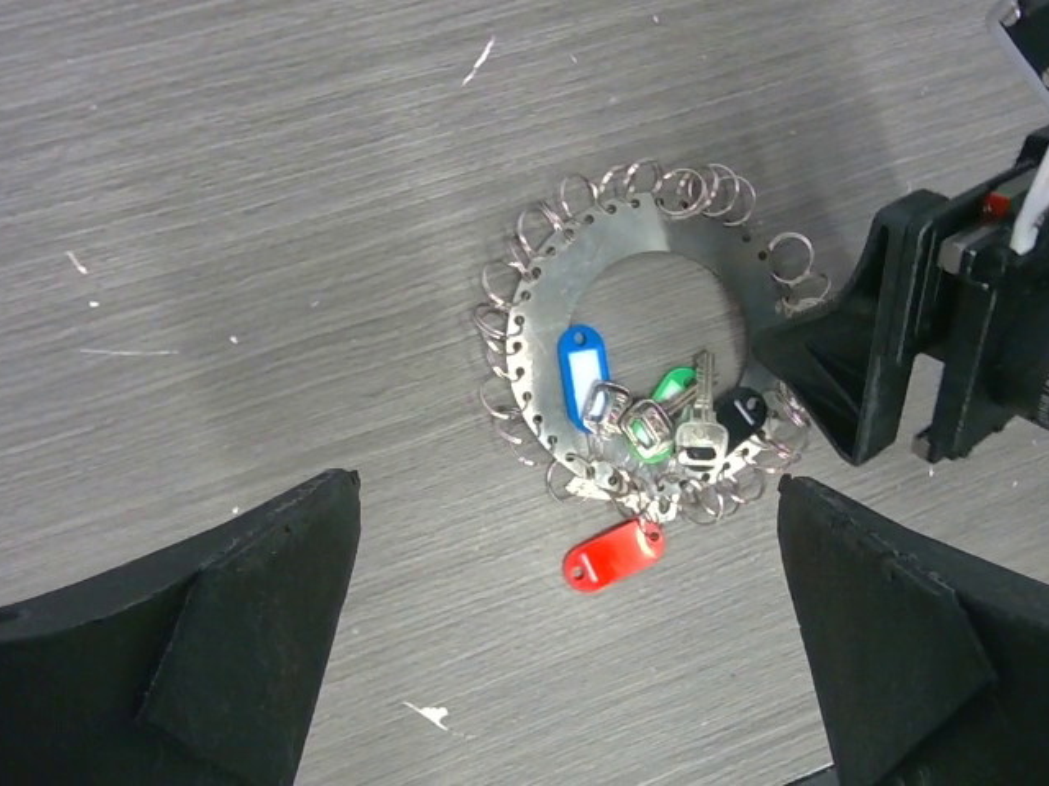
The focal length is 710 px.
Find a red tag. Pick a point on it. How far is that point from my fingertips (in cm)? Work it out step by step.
Where the fingertips would meet: pixel (566, 482), depth ~ 14.9 cm
Red tag: pixel (623, 549), depth ~ 33.0 cm
Forward = object depth - fingertip depth = 33.0 - 14.9 = 18.1 cm
Right of the fingertips ~ 2.3 cm
Down from the fingertips ~ 5.3 cm
Total distance = sqrt(forward**2 + right**2 + down**2) = sqrt(18.1**2 + 2.3**2 + 5.3**2) = 19.0 cm
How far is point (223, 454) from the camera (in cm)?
30.1
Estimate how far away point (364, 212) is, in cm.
30.4
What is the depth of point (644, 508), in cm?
33.4
